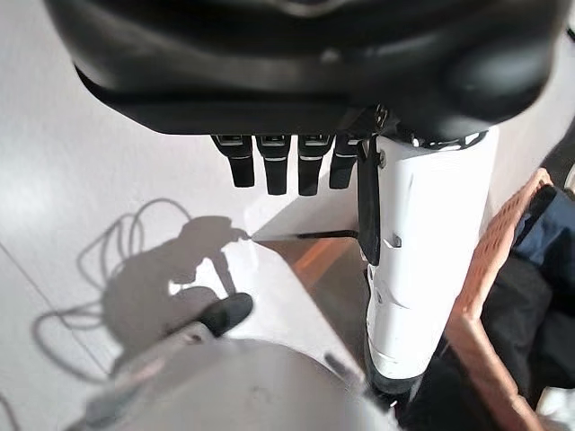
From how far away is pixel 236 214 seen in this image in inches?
24.92

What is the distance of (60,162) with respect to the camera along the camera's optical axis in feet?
1.772

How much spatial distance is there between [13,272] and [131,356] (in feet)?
0.814

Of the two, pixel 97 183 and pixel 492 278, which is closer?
pixel 492 278

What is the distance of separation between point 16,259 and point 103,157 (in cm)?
22.6

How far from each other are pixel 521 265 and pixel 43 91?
0.813 metres

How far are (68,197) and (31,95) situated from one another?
0.201 metres

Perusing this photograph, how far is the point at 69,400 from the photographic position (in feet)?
1.644

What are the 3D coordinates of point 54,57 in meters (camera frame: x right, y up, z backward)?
(-0.463, 0.297, -0.556)

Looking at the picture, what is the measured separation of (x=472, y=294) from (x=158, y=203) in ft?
1.792

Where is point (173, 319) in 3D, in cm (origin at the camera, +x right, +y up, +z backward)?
(-23.7, -21.0, -56.8)

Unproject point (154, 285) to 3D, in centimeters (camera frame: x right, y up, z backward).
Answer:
(-27.4, -14.4, -56.4)

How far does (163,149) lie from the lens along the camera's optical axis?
59.9 centimetres

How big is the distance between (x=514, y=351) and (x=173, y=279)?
0.541 metres

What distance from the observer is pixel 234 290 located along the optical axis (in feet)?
2.004

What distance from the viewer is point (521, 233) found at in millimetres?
346

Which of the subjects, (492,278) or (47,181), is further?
(47,181)

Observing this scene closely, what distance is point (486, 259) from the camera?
12.86 inches

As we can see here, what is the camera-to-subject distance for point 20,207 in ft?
1.684

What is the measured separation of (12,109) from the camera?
526 mm
